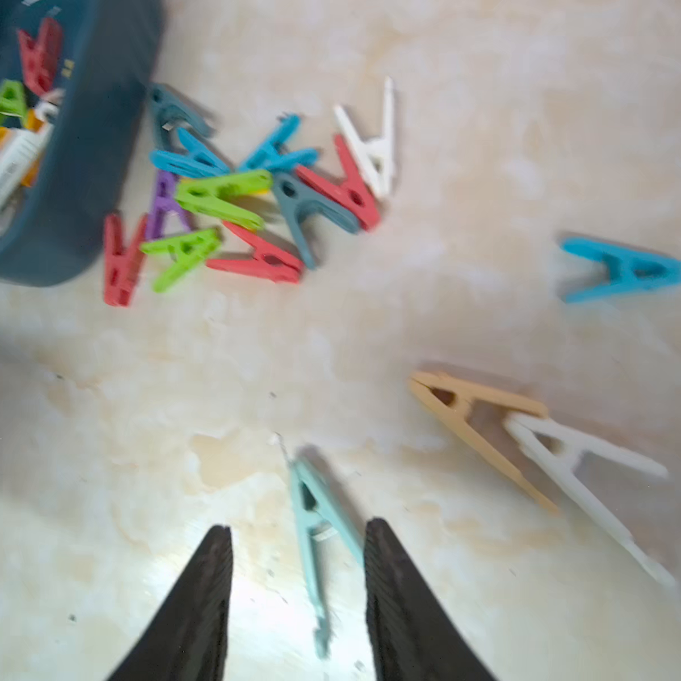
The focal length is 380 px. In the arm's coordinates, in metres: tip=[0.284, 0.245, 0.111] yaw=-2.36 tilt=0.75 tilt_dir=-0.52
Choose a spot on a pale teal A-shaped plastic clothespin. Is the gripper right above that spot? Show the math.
Pale teal A-shaped plastic clothespin: at (305, 529)
Where the gripper would land: (351, 495)
Gap right in the picture ≈ -0.022 m
Gap up in the picture ≈ -0.015 m
Picture right, in the arm's axes = (cos(yaw), sin(yaw)) = (cos(-2.36), sin(-2.36)) = (-0.710, -0.704)
Picture up, in the arm's axes = (-sin(yaw), cos(yaw)) = (0.704, -0.710)
Move = gap right · picture right + gap up · picture up = -0.022 · (-0.710, -0.704) + (-0.015) · (0.704, -0.710) = (0.005, 0.026) m
New position = tip + move = (0.284, 0.245) + (0.005, 0.026) = (0.289, 0.271) m
Distance to move = √(0.005² + 0.026²) = 0.026 m
Lined up (within 0.02 m)? 0.026 ≥ 0.02, so no
